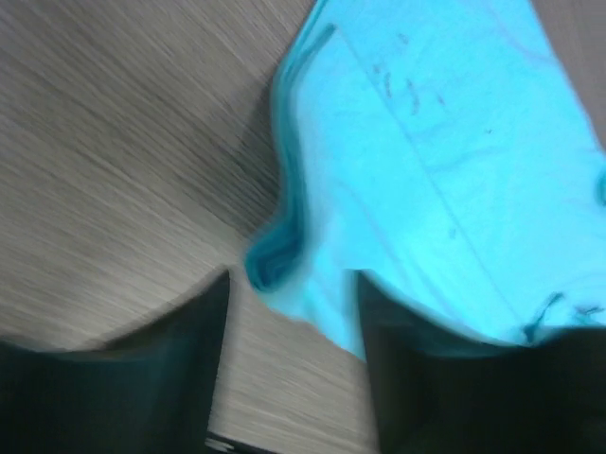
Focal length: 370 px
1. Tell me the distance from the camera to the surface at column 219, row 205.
I'd estimate 20.9 cm.
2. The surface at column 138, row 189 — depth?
Depth: 18.7 cm.
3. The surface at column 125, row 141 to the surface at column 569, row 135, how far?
That's roughly 35.9 cm.
